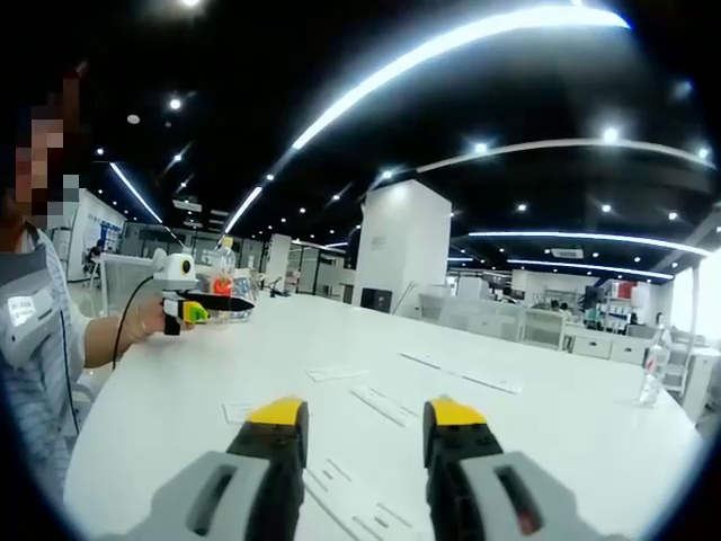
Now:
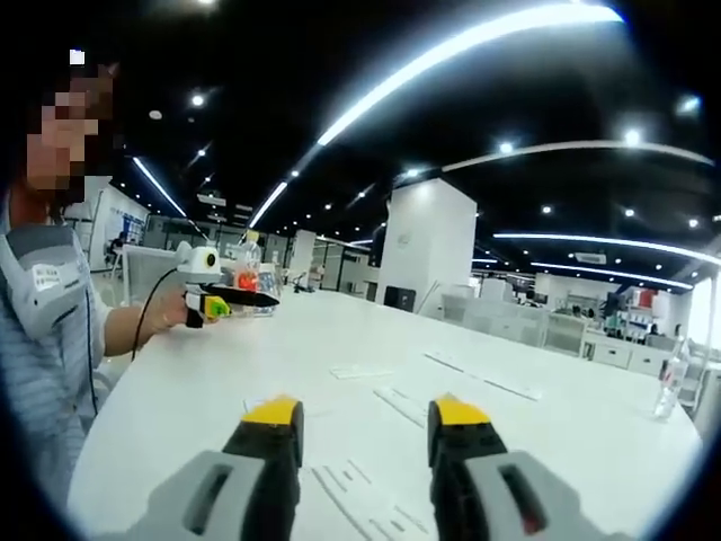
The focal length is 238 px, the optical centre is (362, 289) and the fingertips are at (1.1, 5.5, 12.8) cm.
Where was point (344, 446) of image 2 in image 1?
[323, 446]
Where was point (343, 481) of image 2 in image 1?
[323, 480]
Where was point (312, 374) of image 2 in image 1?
[290, 377]
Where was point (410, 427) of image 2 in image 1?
[389, 425]
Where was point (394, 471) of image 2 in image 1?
[375, 469]
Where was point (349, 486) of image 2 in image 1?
[330, 485]
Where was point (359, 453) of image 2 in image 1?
[339, 452]
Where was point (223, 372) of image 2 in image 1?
[202, 378]
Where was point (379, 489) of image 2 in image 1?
[361, 486]
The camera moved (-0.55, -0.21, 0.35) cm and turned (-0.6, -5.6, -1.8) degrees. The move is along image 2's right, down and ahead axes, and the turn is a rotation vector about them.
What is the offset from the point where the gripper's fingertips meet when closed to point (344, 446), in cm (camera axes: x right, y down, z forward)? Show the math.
Match in image 1: (323, 446)
Lens distortion: too large to triangulate
Depth by eye ≈ 18.7 cm
Right of the camera ≈ -1.7 cm
Down from the camera ≈ 14.8 cm
From the fingertips = (right, down, depth) − fingertips = (-1.7, 14.8, 18.7) − (1.1, 5.5, 12.8) = (-2.8, 9.3, 5.9) cm
Between the fingers? no
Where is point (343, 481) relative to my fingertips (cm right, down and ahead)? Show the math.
Match in image 1: (323, 480)
Lens distortion: too large to triangulate
Depth by eye ≈ 14.0 cm
Right of the camera ≈ -1.5 cm
Down from the camera ≈ 15.0 cm
From the fingertips = (right, down, depth) − fingertips = (-1.5, 15.0, 14.0) − (1.1, 5.5, 12.8) = (-2.6, 9.5, 1.2) cm
Between the fingers? no
